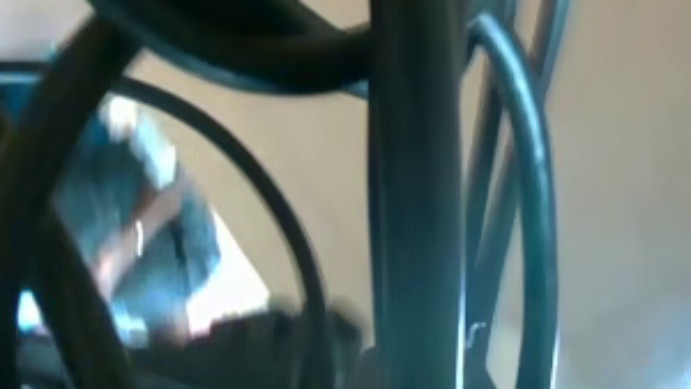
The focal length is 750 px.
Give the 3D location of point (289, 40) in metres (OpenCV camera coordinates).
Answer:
(-0.006, -0.018, 0.086)

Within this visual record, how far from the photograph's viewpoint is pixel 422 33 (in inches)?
2.52

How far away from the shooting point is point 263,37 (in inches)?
3.39

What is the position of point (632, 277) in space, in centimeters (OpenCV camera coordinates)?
(37.7, 10.9, 96.1)

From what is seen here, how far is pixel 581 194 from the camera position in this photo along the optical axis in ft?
3.013

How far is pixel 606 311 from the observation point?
972 mm

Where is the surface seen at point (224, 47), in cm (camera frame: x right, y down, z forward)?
(-1.3, -1.7, 8.5)

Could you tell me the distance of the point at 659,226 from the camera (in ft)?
3.094

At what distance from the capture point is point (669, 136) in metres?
0.905

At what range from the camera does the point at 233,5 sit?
0.086 metres

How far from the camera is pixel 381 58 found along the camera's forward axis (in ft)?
0.213

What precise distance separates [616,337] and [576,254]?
13.7 centimetres

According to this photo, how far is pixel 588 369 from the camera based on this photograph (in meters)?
1.000
